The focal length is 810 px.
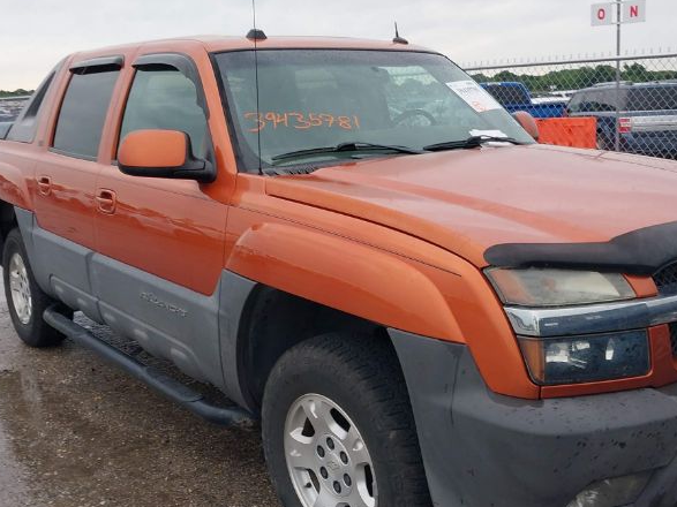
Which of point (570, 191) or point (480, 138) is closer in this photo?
point (570, 191)

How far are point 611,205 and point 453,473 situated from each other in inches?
37.4

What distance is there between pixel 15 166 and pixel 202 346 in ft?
8.22

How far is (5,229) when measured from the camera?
5.57 meters

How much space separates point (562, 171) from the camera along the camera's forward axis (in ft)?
9.78

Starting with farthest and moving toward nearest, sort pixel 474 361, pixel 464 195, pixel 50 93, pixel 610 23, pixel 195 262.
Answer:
pixel 610 23, pixel 50 93, pixel 195 262, pixel 464 195, pixel 474 361

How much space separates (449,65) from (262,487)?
2.28 meters

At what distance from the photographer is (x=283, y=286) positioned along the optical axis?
2.67 m

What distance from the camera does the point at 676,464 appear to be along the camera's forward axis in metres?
2.12

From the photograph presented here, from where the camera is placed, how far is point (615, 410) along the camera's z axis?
2.06 meters

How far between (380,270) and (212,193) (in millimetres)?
1037

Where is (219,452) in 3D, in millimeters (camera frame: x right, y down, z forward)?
(-548, 916, 3777)

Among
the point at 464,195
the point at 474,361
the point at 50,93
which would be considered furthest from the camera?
the point at 50,93

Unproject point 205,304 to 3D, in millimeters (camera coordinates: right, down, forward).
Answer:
(-511, 197, 3128)

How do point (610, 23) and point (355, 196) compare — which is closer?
point (355, 196)

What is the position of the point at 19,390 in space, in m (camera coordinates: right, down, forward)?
(-1.81, 0.77, 4.63)

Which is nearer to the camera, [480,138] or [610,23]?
[480,138]

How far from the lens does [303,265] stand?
2.57m

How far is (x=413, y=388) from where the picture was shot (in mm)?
2251

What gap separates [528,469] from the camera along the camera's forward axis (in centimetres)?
203

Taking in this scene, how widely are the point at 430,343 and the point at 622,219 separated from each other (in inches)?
26.8

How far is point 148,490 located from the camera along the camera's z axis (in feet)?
11.3

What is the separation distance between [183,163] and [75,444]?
1.66 m
